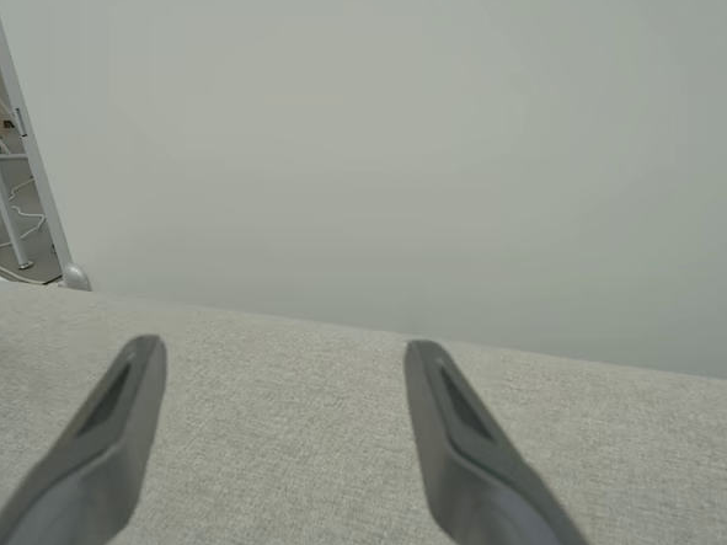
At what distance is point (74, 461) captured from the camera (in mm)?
74

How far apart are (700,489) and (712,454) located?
27mm

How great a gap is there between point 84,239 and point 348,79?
424 mm

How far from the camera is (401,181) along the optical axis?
54.4 centimetres

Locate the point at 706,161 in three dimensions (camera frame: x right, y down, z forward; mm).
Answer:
(232, -75, 458)

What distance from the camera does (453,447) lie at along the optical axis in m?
0.085

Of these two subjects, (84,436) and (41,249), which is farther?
(41,249)

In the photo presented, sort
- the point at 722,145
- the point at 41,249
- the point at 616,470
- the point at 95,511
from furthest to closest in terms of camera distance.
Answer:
the point at 41,249 → the point at 722,145 → the point at 616,470 → the point at 95,511

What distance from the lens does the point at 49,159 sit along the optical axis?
0.696m

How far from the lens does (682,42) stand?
431 mm

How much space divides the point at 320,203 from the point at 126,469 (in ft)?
1.682

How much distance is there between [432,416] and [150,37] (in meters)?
0.580

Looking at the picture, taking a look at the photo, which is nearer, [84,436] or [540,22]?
[84,436]

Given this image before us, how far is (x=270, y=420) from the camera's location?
0.922 ft

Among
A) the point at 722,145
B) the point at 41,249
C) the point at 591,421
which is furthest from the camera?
the point at 41,249

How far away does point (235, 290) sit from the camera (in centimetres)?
67.5

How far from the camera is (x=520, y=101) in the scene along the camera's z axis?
0.482m

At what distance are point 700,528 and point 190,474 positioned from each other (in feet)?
0.628

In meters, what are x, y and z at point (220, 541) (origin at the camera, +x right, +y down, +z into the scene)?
(-0.052, 0.100, 0.215)

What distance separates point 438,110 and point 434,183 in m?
0.062

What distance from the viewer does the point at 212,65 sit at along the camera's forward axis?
55.9 centimetres

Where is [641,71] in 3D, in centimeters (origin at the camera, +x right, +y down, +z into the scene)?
(18.5, -13.5, 44.7)

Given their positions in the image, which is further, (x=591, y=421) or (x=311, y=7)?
(x=311, y=7)
